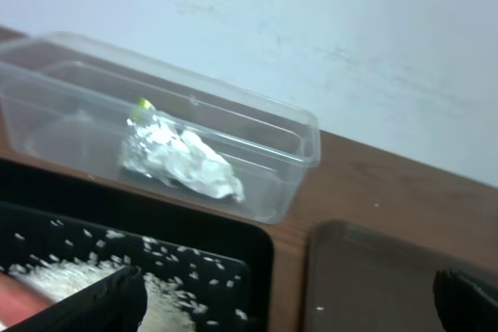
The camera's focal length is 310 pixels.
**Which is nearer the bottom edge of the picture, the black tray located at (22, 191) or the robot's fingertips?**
The robot's fingertips are nearer the bottom of the picture than the black tray located at (22, 191).

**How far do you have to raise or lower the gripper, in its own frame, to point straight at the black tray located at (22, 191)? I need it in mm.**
The TCP, moving up or down in the gripper frame to center on the black tray located at (22, 191), needs to go 57 mm down.

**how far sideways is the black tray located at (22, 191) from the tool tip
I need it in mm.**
The left/right displacement of the black tray located at (22, 191) relative to the tool tip is 226 mm to the left.

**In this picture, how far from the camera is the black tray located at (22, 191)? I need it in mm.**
The range from the camera to the black tray located at (22, 191) is 263 mm.

